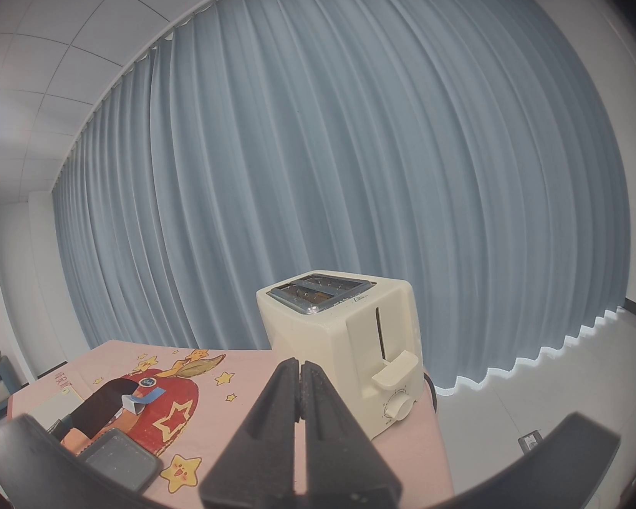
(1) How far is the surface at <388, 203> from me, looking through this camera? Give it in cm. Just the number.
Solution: 79.6
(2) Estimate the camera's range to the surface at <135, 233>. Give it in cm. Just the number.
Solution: 106.4
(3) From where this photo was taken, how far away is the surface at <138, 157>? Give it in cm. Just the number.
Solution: 95.9
